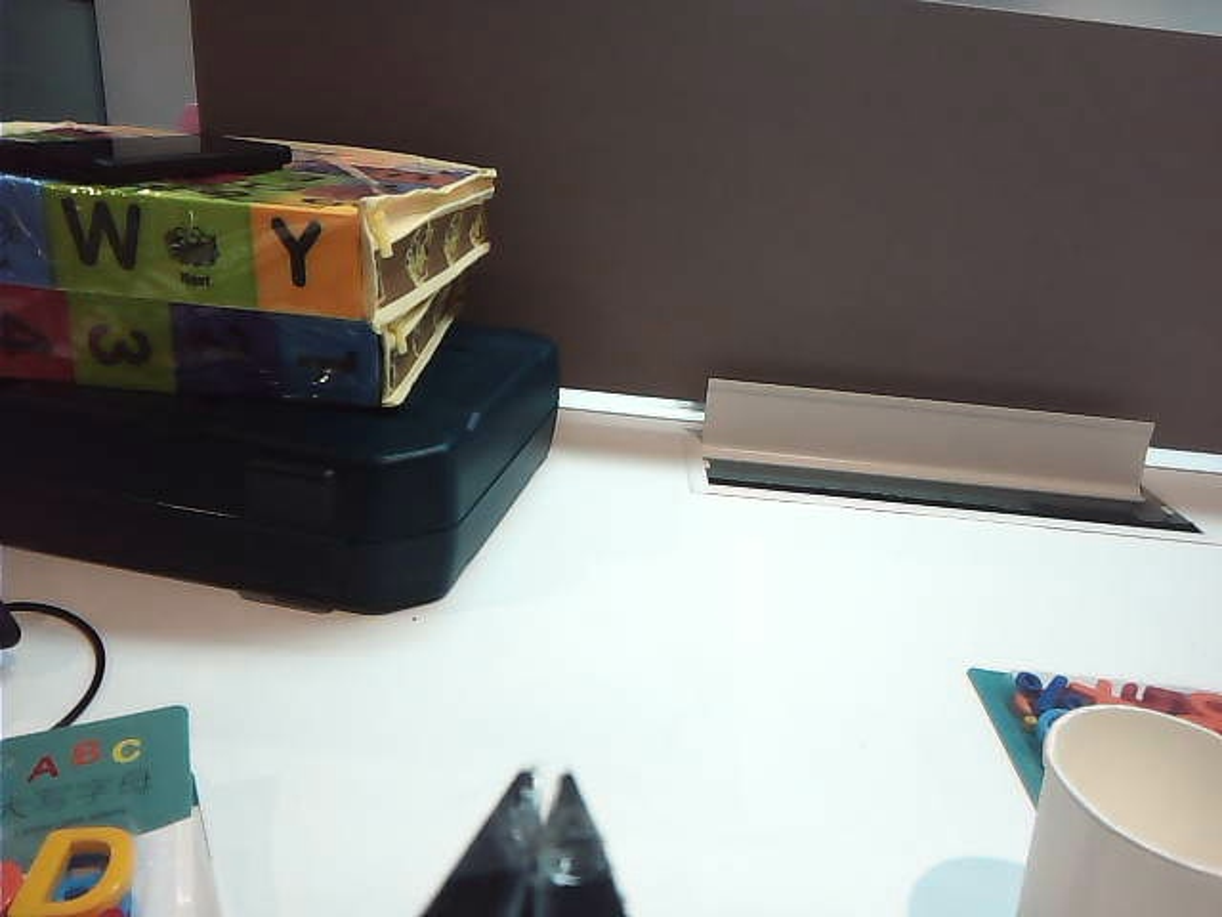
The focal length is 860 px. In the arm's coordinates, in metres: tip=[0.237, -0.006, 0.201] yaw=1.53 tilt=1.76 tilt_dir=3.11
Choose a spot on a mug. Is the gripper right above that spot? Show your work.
Mug: pixel (1127, 841)
Going straight down, the gripper lands: below the picture
Error right in the picture ≈ 0.151 m
Error up in the picture ≈ 0.114 m
Picture right, in the arm's axes = (cos(yaw), sin(yaw)) = (cos(1.53), sin(1.53)) = (0.041, 0.999)
Picture up, in the arm's axes = (-sin(yaw), cos(yaw)) = (-0.999, 0.041)
Move = error right * picture right + error up * picture up = 0.151 * (0.041, 0.999) + 0.114 * (-0.999, 0.041) = (-0.108, 0.156) m
Target = tip + move = (0.237, -0.006) + (-0.108, 0.156) = (0.129, 0.150) m
Distance to move = sqrt((-0.108)^2 + 0.156^2) = 0.190 m
Lined up (within 0.02 m)? 0.190 >= 0.02, so no
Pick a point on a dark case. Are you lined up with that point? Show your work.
Dark case: pixel (298, 505)
Going straight down, the gripper lands: below the picture
Error right in the picture ≈ -0.145 m
Error up in the picture ≈ 0.316 m
Picture right, in the arm's axes = (cos(yaw), sin(yaw)) = (cos(1.53), sin(1.53)) = (0.041, 0.999)
Picture up, in the arm's axes = (-sin(yaw), cos(yaw)) = (-0.999, 0.041)
Move = error right * picture right + error up * picture up = -0.145 * (0.041, 0.999) + 0.316 * (-0.999, 0.041) = (-0.322, -0.132) m
Target = tip + move = (0.237, -0.006) + (-0.322, -0.132) = (-0.085, -0.138) m
Distance to move = sqrt((-0.322)^2 + (-0.132)^2) = 0.348 m
Lined up (within 0.02 m)? 0.348 >= 0.02, so no
